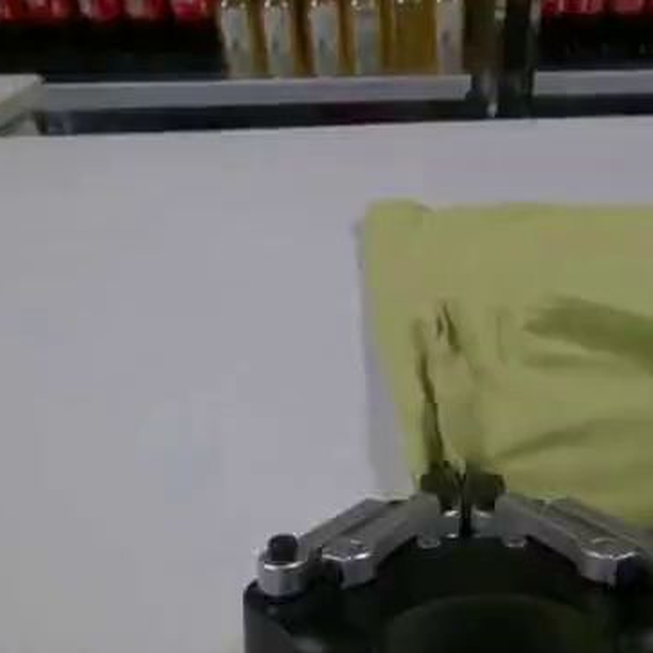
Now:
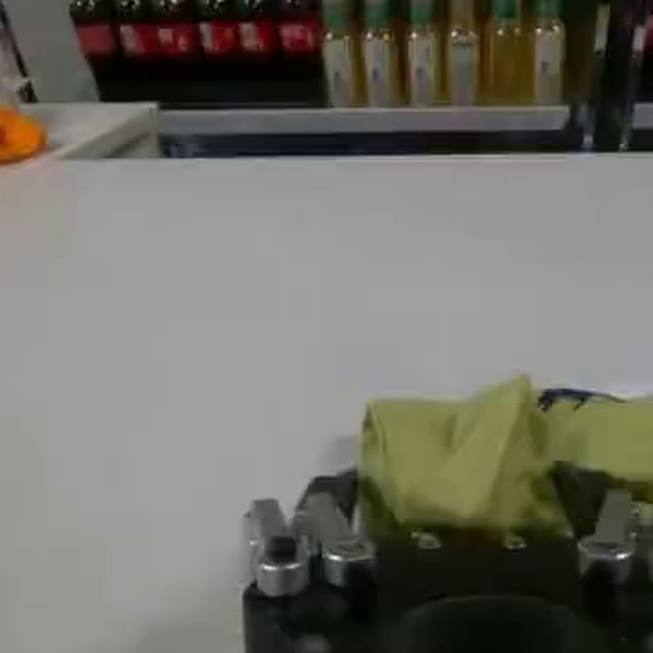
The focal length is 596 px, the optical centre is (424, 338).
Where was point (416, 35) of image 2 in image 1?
[316, 3]
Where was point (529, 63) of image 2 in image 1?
[431, 33]
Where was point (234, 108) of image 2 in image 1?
[124, 81]
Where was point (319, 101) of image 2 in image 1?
[217, 72]
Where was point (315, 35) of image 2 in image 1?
[209, 1]
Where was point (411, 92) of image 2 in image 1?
[314, 62]
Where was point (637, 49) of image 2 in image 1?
[534, 19]
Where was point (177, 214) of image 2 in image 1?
[103, 195]
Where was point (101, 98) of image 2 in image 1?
out of view
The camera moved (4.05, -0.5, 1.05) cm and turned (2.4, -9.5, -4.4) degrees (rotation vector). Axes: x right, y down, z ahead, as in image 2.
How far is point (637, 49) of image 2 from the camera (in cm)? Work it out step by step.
In image 1: (534, 19)
Lens distortion: small
With the camera's turn undone = (534, 19) rotated by (-2.4, 9.5, 4.4) degrees = (661, 49)
Disparity in x = 661 - 637 = 24 px
Pixels from centre = 661 - 424 = 237 px
Depth = (focal length · move right - pixels from centre · move ahead) / disparity = (596 · 4.05 - 237 · 1.05) / 24 = (2413.8 - 248.85) / 24 = 2164.95 / 24 = 90.2 cm
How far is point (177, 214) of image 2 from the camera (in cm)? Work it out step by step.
In image 1: (103, 195)
Lens distortion: small
With the camera's turn undone = (103, 195) rotated by (-2.4, 9.5, 4.4) degrees = (233, 211)
Disparity in x = 233 - 177 = 56 px
Pixels from centre = 233 - 424 = -191 px
Depth = (focal length · move right - pixels from centre · move ahead) / disparity = (596 · 4.05 - (-191) · 1.05) / 56 = (2413.8 - (-200.55)) / 56 = 2614.35 / 56 = 46.7 cm
